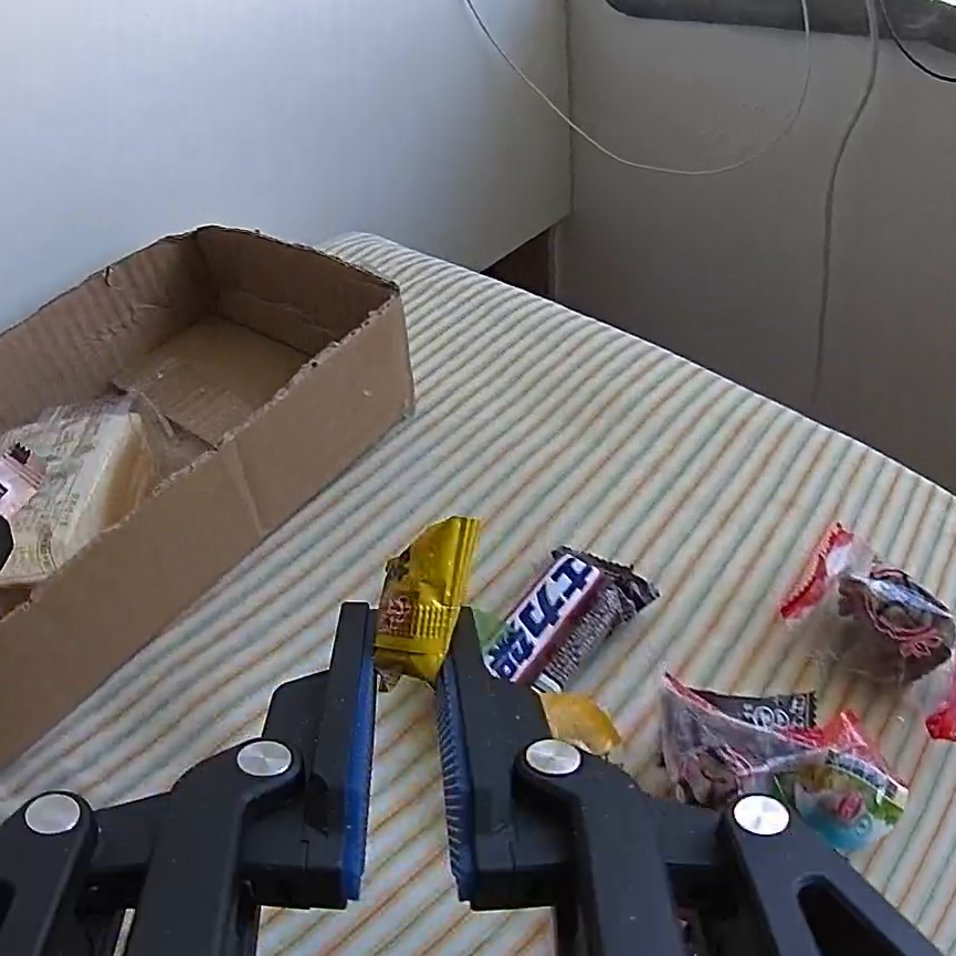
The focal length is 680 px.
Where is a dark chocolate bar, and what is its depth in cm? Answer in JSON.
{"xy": [569, 619], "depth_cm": 20.5}
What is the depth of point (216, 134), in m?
0.388
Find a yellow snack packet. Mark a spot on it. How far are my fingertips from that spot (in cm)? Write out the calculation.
Where the fingertips would meet: at (399, 640), depth: about 12.9 cm
Yellow snack packet: at (426, 596), depth: about 11.2 cm
Ahead = object depth - fingertip depth = 11.2 - 12.9 = -1.7 cm
Right of the fingertips: about 0.4 cm
Down from the fingertips: about -1.3 cm
Total distance = sqrt(ahead^2 + right^2 + down^2) = sqrt((-1.7)^2 + 0.4^2 + (-1.3)^2) = 2.2 cm
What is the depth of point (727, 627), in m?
0.212
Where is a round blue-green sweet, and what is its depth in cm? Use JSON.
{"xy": [846, 801], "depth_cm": 14.5}
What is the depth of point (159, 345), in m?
0.372
